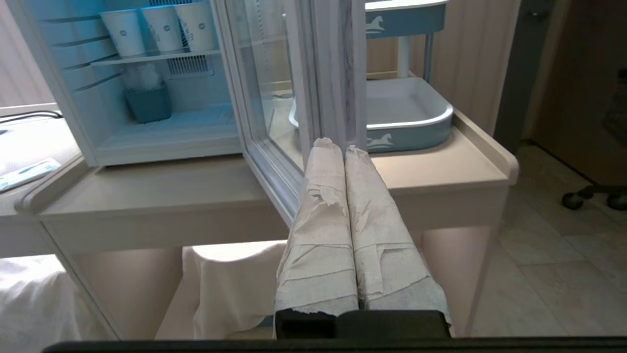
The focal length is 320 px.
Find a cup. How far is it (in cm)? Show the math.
Position in the image: (120, 20)
Endpoints: (110, 35), (139, 29)
Apparent size = √((139 − 110)² + (35 − 29)²) = 30 px
Real size ≈ 5.9 cm
Distance from the camera = focal length × real size ÷ apparent size = 320 × 5.9 ÷ 30 = 62.9 cm
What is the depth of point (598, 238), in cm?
150.0
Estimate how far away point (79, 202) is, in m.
0.57
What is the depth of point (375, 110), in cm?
85.0
